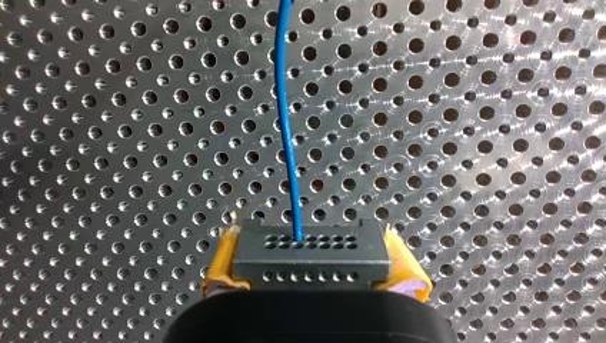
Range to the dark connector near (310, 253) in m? About 0.114 metres
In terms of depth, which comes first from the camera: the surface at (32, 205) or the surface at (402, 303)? The surface at (402, 303)
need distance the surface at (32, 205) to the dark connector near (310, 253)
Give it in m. About 0.262 metres
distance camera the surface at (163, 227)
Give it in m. About 0.291 metres
